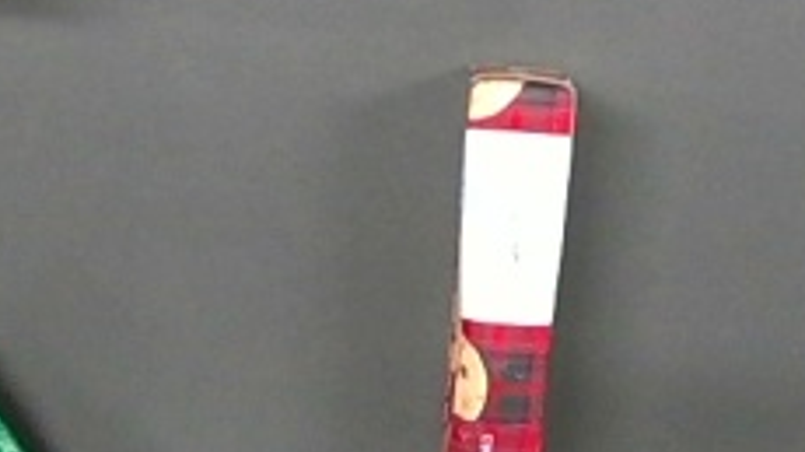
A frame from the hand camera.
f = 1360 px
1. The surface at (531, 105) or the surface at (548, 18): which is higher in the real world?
The surface at (531, 105).
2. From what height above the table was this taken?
588 millimeters.
